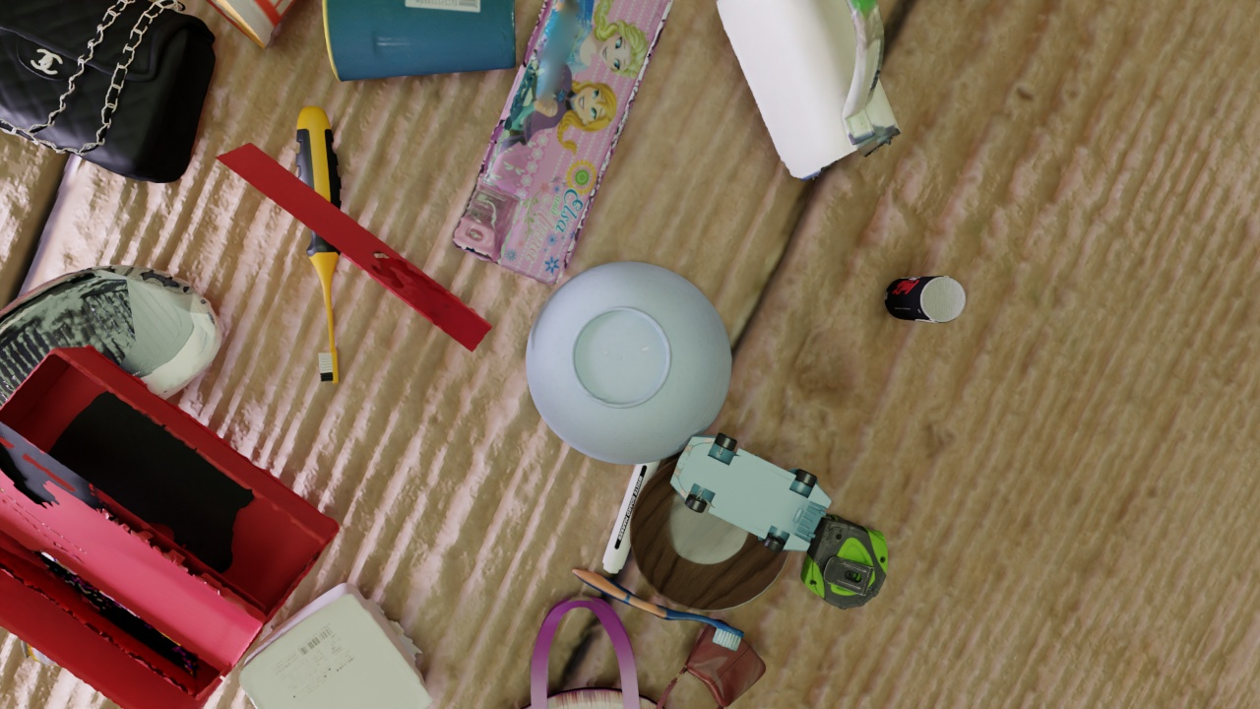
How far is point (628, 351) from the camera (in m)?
0.59
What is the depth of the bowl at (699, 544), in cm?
66.9
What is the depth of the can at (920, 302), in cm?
63.6
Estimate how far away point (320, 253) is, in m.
0.63
